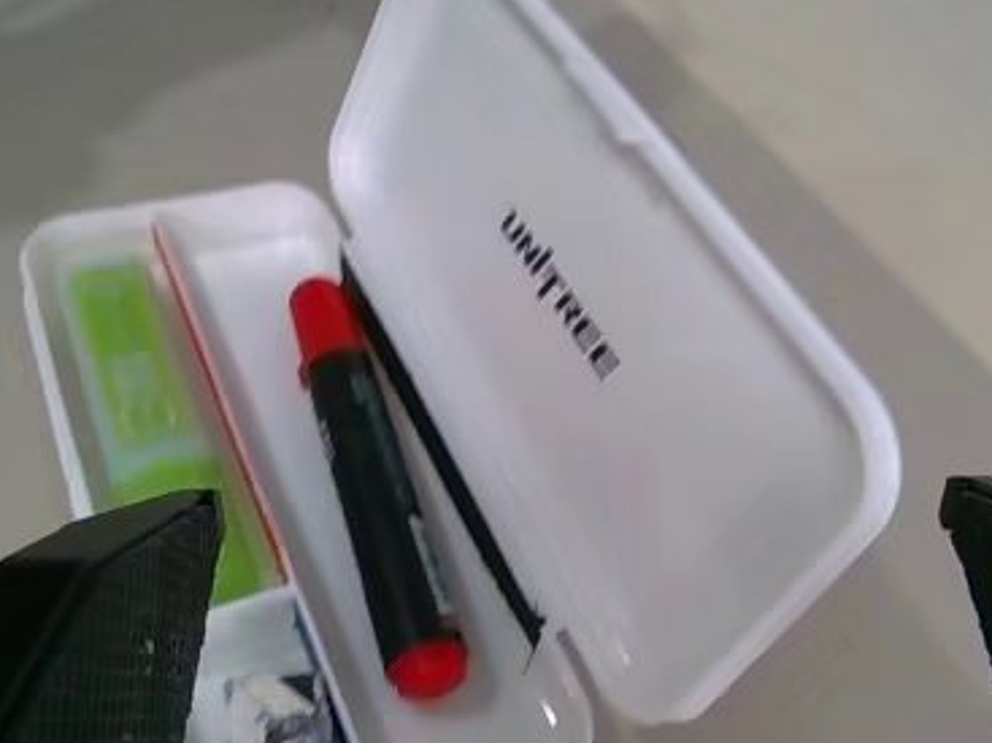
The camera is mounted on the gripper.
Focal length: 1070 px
A person stands across from the camera looking straight at it. To that person, is the green marker at pixel 144,387 on the right or left side of the red marker at pixel 371,490?
Right.
To correct an aim that landed on the green marker at pixel 144,387 when the red marker at pixel 371,490 was the target, which way in the image should it move, left or right?
Right.
